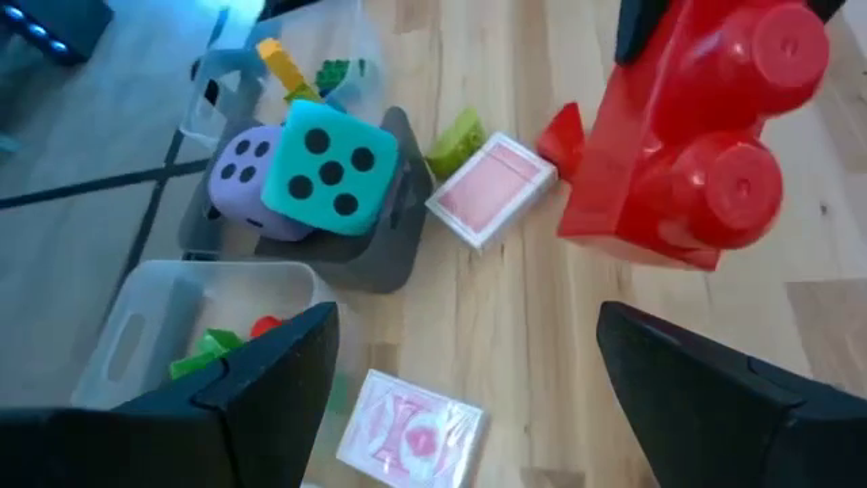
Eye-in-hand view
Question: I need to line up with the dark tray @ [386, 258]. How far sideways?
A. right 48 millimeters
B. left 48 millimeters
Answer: B

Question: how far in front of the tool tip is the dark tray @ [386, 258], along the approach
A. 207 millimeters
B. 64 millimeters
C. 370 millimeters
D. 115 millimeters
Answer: A

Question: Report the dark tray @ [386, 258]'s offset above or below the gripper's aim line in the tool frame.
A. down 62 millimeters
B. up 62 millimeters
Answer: A

